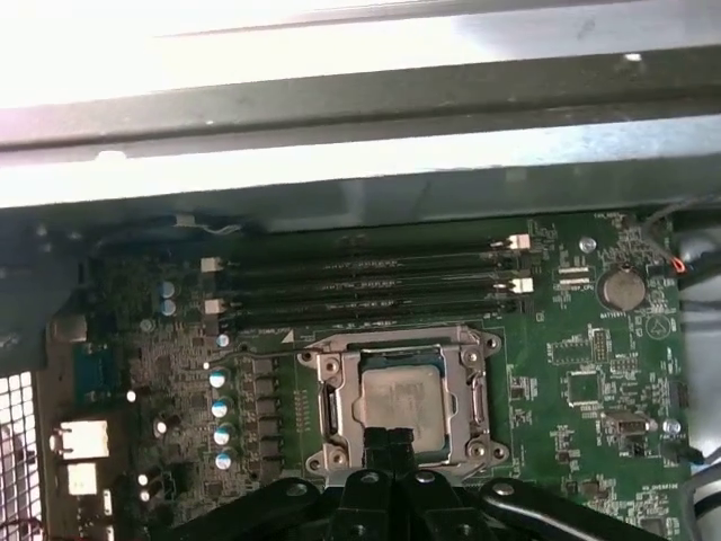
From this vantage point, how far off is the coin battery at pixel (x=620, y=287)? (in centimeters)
21.9cm.
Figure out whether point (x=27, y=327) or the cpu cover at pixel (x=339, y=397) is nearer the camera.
Point (x=27, y=327).
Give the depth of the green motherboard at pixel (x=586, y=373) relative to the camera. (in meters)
0.225m.
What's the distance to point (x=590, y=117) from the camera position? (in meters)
0.078m.
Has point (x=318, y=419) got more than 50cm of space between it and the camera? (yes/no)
No.
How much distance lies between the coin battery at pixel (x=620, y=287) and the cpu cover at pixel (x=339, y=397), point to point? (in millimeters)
149mm.
